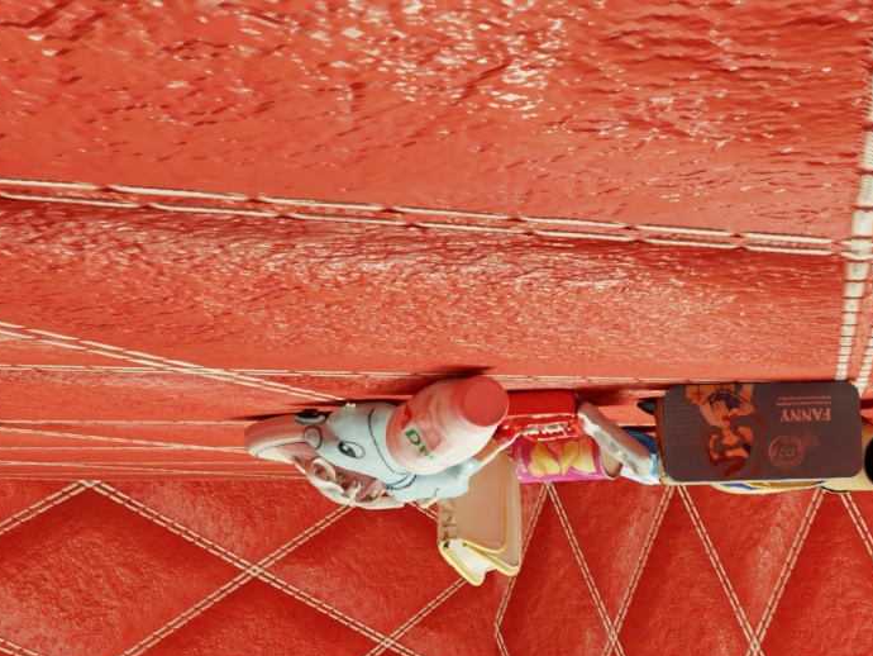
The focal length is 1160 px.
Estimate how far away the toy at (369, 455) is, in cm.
109.7
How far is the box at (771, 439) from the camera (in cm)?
100.7
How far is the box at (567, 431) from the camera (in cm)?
108.9
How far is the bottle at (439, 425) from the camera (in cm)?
93.3
